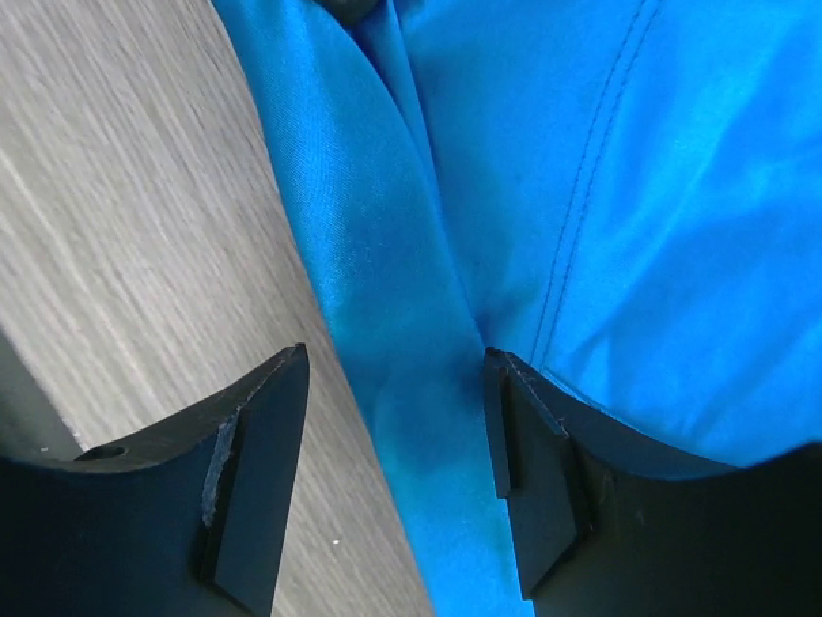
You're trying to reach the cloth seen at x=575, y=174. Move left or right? right
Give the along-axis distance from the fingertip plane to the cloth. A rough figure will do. approx. 57 millimetres
